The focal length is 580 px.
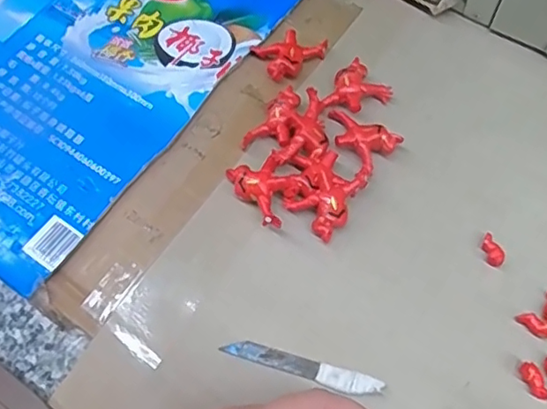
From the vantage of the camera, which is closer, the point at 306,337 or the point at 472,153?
the point at 306,337

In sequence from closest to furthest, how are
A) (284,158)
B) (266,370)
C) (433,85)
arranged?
(266,370) < (284,158) < (433,85)

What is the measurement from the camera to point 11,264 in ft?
1.05

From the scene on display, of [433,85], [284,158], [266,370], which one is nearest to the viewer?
[266,370]

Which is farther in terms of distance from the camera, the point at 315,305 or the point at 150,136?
the point at 150,136

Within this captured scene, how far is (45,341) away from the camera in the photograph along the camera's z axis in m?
0.31

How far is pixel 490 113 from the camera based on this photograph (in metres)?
0.36

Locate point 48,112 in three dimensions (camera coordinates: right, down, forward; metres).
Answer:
(-0.143, -0.059, 0.367)

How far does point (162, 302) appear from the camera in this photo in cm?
31.2

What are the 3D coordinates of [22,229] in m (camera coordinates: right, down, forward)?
(-0.143, 0.014, 0.328)

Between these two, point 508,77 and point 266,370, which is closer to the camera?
point 266,370

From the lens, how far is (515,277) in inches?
12.32

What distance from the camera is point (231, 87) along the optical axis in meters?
0.37

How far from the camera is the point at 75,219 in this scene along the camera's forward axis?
0.33m

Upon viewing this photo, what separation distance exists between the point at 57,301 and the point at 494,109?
0.940ft

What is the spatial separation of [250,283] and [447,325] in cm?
10.7

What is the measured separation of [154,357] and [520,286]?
0.20 meters

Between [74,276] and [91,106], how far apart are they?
0.11 m

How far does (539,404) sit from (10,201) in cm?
30.7

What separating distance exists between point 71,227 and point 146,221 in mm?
43

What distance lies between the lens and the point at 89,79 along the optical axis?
1.244ft

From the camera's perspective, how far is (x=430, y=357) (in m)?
0.30

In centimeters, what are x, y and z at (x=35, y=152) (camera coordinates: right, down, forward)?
(-14.6, -3.2, 35.4)
